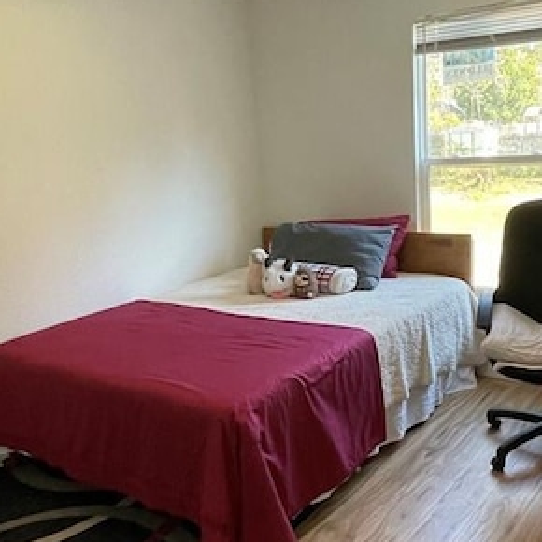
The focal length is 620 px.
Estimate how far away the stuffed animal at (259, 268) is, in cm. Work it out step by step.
Opposite edges: (261, 247), (254, 295)
Physical size ≈ 26.5 cm
Size in the image = √((261 − 254)² + (295 − 247)²) = 49 px
Depth = focal length × physical size / size in the image = 620 × 26.5 / 49 = 335.3 cm
